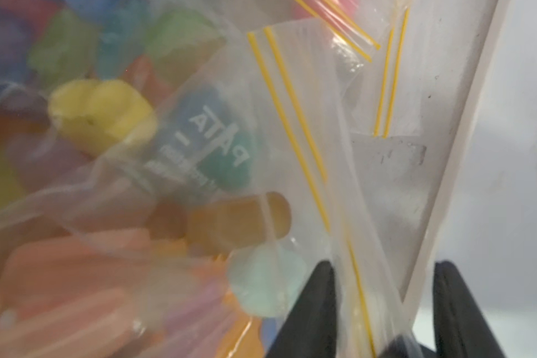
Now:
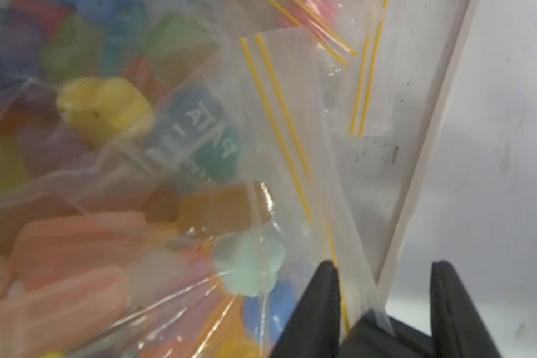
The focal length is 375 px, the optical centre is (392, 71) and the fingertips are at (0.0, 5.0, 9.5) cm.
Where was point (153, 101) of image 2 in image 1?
[155, 105]
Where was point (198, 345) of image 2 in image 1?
out of view
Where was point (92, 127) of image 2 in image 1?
[86, 136]
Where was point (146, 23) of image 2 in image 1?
[145, 18]
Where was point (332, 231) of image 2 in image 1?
[353, 243]
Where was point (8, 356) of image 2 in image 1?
out of view
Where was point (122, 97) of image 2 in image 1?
[119, 101]
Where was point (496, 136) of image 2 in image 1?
[532, 133]
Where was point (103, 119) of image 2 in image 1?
[99, 126]
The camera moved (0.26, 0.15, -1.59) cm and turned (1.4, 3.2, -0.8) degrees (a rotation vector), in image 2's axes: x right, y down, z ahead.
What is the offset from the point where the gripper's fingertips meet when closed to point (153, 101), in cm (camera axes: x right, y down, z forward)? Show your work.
Match in image 1: (155, 105)
Lens distortion: small
Corrected for the turn = (155, 105) rotated by (-1.4, -3.2, 0.8) degrees = (123, 112)
Parallax in x = 123 - 153 = -30 px
Pixels from centre = 123 - 392 = -269 px
Depth = (focal length * move right - pixels from centre * move ahead) / parallax = (375 * 0.26 - (-269) * (-1.59)) / (-30) = (97.5 - 427.71) / (-30) = -330.21 / (-30) = 11.0 cm
Right of the camera = (x - centre x) * depth / focal length = (153 - 392) * 11.0 / 375 = -7.0 cm
Down from the camera = (y - centre y) * depth / focal length = (101 - 71) * 11.0 / 375 = 0.9 cm
From the fingertips = (right, down, depth) - fingertips = (-7.0, 0.9, 11.0) - (0.0, 5.0, 9.5) = (-7.0, -4.1, 1.5) cm
Between the fingers? no
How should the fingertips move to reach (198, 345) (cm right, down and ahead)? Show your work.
Match in image 1: out of view, so can't triangulate
Depth by eye: about 11.9 cm
Right of the camera: about -6.2 cm
Down from the camera: about 8.2 cm
From the fingertips = (right, down, depth) - fingertips = (-6.2, 8.2, 11.9) - (0.0, 5.0, 9.5) = (-6.2, 3.2, 2.4) cm
Between the fingers? no
